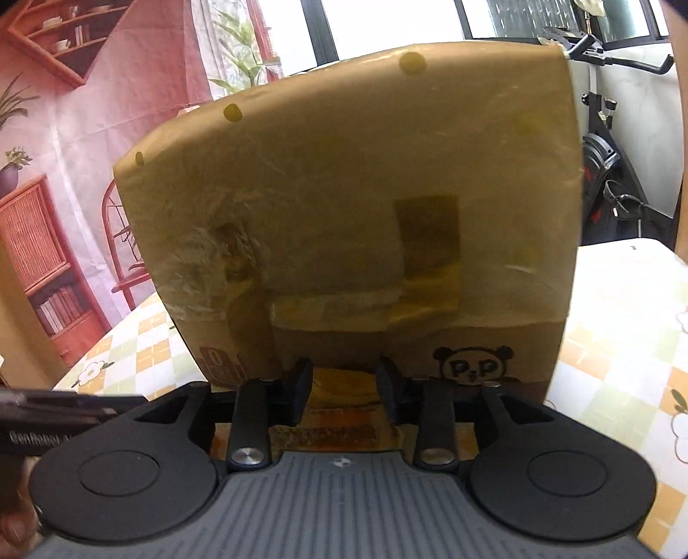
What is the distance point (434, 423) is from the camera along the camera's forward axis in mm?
69

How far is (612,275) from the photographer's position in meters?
0.29

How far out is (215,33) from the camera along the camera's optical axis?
0.92 metres

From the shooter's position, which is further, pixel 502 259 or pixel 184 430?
pixel 502 259

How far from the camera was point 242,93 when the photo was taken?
134 millimetres

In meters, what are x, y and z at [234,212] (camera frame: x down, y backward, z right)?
(-0.041, -0.173, -0.060)

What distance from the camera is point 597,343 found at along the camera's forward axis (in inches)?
8.45

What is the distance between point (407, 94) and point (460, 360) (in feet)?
0.48

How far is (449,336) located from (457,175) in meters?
0.09

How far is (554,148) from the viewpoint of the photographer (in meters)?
0.10

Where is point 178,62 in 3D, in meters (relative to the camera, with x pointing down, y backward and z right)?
(-0.816, -0.856, -0.594)

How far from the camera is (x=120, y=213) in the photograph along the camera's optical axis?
842 mm

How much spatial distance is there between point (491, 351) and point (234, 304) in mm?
165

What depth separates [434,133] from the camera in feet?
0.39

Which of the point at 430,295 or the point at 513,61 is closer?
the point at 513,61

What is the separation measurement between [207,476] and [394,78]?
0.14 m

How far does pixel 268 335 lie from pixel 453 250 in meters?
0.13

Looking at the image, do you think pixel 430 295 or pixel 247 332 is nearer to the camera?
pixel 430 295

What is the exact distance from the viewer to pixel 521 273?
13.9 cm

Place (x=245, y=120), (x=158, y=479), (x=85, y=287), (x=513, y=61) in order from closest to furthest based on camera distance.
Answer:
(x=158, y=479) < (x=513, y=61) < (x=245, y=120) < (x=85, y=287)

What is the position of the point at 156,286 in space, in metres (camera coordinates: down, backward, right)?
(0.001, -0.245, -0.159)

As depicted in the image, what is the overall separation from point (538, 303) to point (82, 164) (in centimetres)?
113.2

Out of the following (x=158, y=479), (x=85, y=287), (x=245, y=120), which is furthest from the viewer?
(x=85, y=287)
